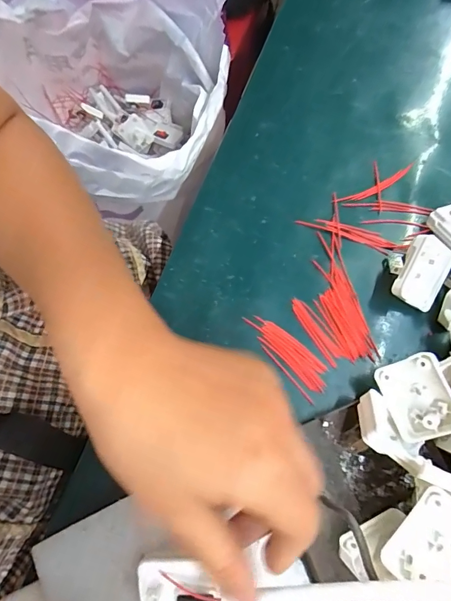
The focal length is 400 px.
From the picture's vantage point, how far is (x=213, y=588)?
0.210m

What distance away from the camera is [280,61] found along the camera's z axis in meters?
0.381

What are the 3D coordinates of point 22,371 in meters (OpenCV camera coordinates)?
(-0.148, 0.052, 0.293)

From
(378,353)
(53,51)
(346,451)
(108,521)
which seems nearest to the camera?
(108,521)

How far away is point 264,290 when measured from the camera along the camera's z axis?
0.304 meters

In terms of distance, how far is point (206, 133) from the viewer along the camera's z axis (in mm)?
461

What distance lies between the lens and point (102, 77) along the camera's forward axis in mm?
712

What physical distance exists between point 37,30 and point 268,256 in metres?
0.524

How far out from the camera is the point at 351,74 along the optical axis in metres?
0.369

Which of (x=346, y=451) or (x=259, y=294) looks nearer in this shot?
(x=346, y=451)

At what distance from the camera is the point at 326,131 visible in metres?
0.352

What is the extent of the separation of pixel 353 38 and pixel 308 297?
27.8 centimetres

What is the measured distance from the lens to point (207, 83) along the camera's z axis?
0.552 m

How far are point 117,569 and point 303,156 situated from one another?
325 millimetres

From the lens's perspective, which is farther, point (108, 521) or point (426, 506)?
point (108, 521)

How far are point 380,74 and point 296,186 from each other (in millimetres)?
151

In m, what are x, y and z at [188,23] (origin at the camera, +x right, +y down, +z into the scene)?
(-0.055, -0.420, 0.595)

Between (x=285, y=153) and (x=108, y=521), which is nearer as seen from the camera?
(x=108, y=521)

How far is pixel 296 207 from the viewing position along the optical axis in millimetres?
326

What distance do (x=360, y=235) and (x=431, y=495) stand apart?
18.9 centimetres

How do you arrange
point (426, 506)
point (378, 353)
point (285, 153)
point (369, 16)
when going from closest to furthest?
point (426, 506) < point (378, 353) < point (285, 153) < point (369, 16)

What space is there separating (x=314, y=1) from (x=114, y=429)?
18.27 inches

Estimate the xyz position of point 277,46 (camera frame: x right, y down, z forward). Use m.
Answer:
(0.051, -0.246, 0.381)
